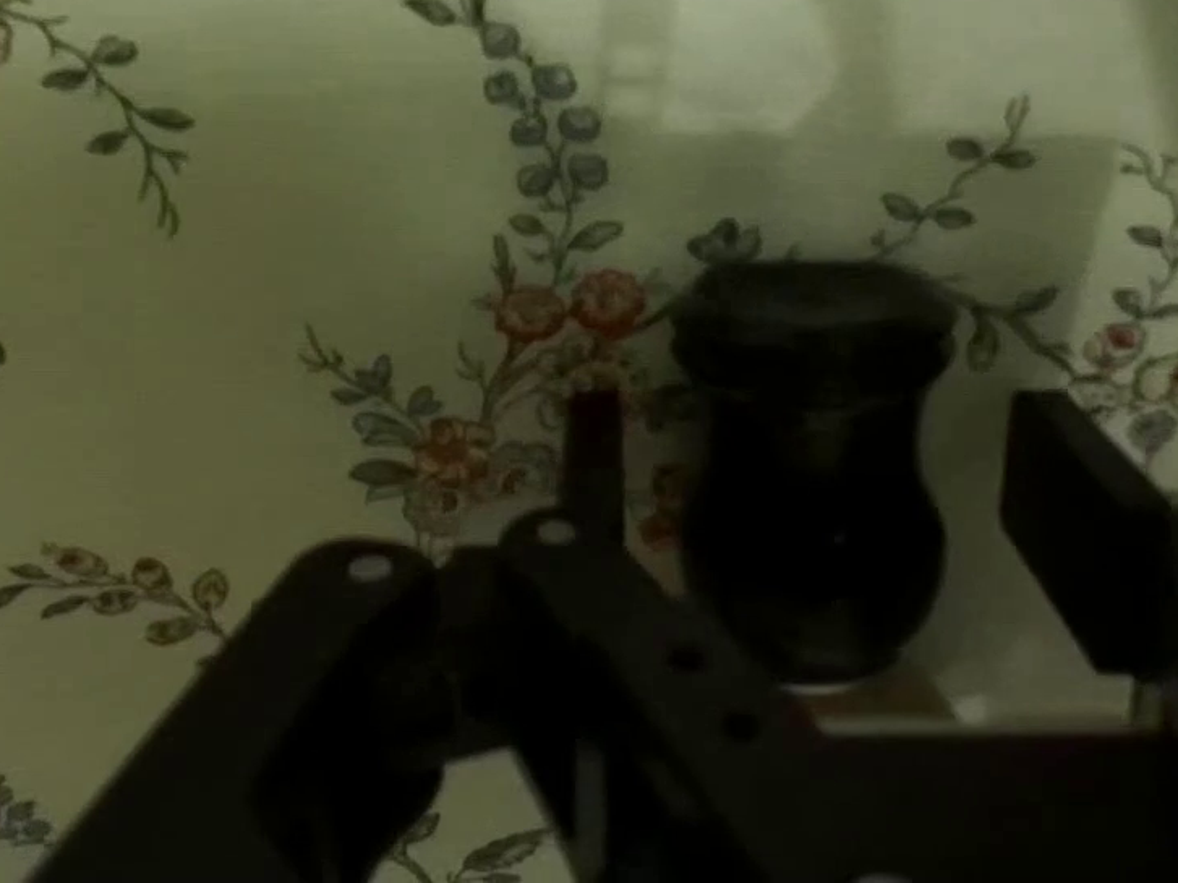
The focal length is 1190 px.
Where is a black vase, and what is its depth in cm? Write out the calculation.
Location: (812, 478)
Edges: (813, 261), (813, 684)
Apparent size = 684 − 261 = 423 px
Physical size ≈ 5.9 cm
Distance = focal length × physical size / apparent size = 1190 × 5.9 / 423 = 16.6 cm
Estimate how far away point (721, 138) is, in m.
0.159
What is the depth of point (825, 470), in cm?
15.7
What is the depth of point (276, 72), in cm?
14.9
